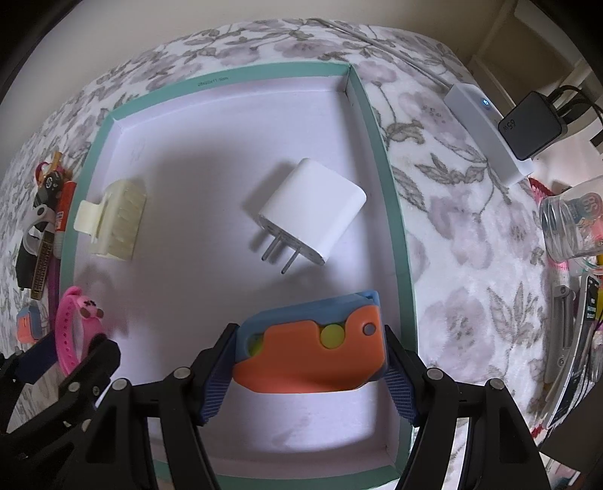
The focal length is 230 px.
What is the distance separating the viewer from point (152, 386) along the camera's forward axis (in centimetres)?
6.6

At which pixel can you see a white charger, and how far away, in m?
[313,215], 0.109 m

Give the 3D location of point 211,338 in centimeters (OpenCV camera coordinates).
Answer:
(-5.5, 4.3, 12.4)

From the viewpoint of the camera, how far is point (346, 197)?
112 mm

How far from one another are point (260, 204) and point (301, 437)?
14.8 centimetres

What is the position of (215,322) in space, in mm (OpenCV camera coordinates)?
(-53, 33, 126)

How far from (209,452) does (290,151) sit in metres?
0.22

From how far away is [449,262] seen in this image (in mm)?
138

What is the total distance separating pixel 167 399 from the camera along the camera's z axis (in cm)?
5.7

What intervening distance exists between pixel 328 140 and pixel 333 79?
68 mm

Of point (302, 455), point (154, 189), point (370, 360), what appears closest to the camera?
point (370, 360)

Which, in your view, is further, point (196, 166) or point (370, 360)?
point (196, 166)

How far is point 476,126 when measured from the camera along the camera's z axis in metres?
0.15

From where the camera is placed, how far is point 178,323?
0.12m

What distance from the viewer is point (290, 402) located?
0.12 metres

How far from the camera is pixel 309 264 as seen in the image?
13.3 cm

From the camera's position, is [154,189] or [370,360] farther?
[154,189]

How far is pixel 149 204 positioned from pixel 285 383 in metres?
0.15

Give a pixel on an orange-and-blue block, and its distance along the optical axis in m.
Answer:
(313,351), 0.087 m
